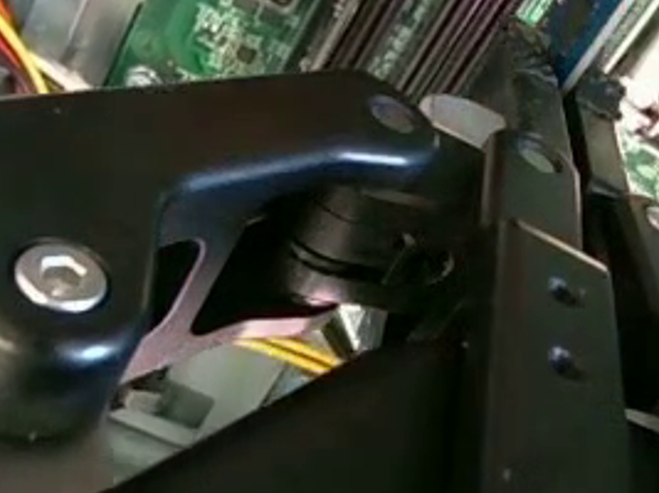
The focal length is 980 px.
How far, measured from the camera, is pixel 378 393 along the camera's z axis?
8.1 cm

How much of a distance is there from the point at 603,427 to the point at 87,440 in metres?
0.039

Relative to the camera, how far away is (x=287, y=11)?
19.8 cm

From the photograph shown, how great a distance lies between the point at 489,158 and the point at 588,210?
0.057ft

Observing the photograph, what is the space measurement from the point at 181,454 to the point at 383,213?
0.150 feet

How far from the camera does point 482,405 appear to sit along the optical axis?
0.075 meters

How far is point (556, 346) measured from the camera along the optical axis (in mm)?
84

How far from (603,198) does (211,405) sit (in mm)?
185

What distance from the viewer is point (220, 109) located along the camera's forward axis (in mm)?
100

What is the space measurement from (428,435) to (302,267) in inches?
1.43

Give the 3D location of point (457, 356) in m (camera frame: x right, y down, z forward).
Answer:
(0.012, 0.010, 0.088)

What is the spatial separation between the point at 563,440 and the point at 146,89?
52 millimetres

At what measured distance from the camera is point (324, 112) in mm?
108

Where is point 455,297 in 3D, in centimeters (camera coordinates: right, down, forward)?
(1.3, 0.5, 9.8)

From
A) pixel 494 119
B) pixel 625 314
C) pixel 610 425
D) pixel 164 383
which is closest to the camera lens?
pixel 610 425

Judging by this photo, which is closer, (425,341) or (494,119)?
(425,341)

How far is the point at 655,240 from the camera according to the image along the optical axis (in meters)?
0.116

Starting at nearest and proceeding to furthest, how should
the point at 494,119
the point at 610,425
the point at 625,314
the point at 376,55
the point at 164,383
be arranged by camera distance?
the point at 610,425, the point at 625,314, the point at 494,119, the point at 376,55, the point at 164,383

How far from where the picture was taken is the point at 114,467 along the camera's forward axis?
7.5 centimetres

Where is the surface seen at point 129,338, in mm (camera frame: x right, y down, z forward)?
(-14, 7, 74)

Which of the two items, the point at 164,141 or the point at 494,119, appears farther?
the point at 494,119

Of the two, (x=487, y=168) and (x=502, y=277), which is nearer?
(x=502, y=277)

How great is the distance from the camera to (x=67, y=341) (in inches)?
2.78
